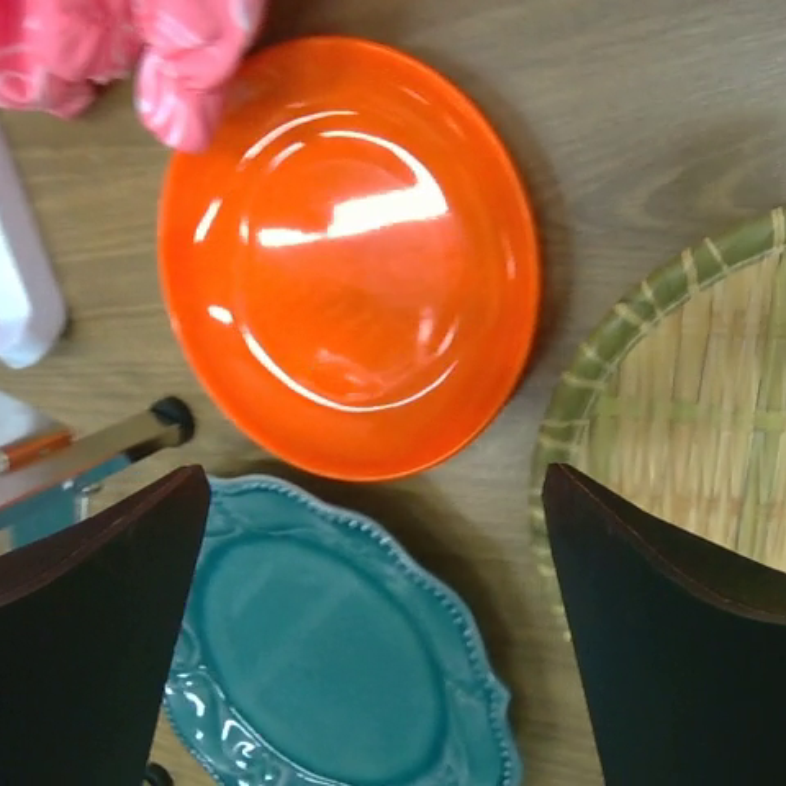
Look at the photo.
> Give me the fingertip distance to the orange plate seen at (351, 249). I need it in millimeters.
110 mm
> How far must the jaws travel forward to reach the level of the woven yellow plate seen at (740, 397), in millimeters?
36 mm
> Does the woven yellow plate seen at (740, 397) lie left or right of the jaws?
Right
> how far is the pink cloth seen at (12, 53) away from the gripper tips
I need it in millimeters.
199 mm
